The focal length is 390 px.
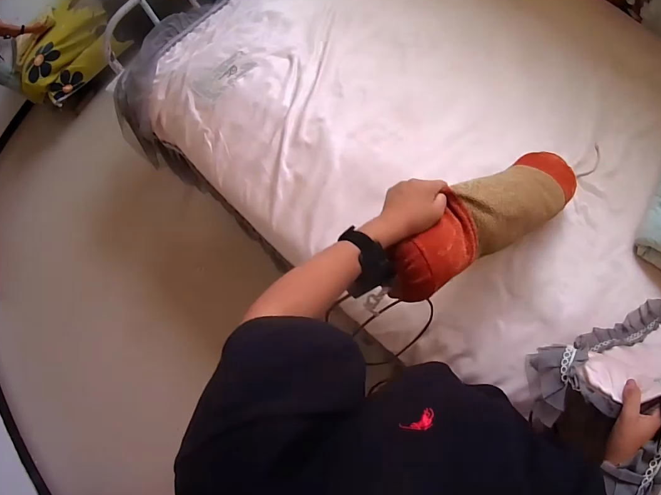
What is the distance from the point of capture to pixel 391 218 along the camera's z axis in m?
0.493

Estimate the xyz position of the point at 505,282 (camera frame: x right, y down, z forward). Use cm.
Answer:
(37.2, 7.7, 76.2)

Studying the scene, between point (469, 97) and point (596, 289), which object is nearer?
point (596, 289)

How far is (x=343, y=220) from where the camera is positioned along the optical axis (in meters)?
0.888

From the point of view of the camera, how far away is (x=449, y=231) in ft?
1.692

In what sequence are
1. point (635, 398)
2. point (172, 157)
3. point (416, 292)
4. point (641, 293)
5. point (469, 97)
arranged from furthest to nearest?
point (172, 157)
point (469, 97)
point (641, 293)
point (416, 292)
point (635, 398)

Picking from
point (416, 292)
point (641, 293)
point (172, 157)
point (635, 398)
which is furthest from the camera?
point (172, 157)

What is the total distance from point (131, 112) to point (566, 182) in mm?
1353

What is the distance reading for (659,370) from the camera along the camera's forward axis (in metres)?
0.514

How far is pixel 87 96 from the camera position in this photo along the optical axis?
2.231m

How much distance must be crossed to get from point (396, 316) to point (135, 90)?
1.126 metres

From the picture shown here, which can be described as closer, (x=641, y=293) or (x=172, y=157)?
(x=641, y=293)

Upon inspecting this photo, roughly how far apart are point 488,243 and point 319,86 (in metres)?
0.692

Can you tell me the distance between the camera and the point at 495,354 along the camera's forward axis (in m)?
0.714

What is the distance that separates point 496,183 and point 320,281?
33.3 cm

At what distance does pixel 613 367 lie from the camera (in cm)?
36.5

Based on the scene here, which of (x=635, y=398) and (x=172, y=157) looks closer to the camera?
(x=635, y=398)

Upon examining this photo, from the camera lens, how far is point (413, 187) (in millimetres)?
515

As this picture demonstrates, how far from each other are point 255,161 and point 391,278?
577 mm

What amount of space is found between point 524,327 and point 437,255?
36.5 cm

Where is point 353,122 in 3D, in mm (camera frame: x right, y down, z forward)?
(56, -325, 969)

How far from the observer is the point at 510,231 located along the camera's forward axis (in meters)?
0.568

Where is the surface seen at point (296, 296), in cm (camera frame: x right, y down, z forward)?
(-3.9, 5.5, 42.7)
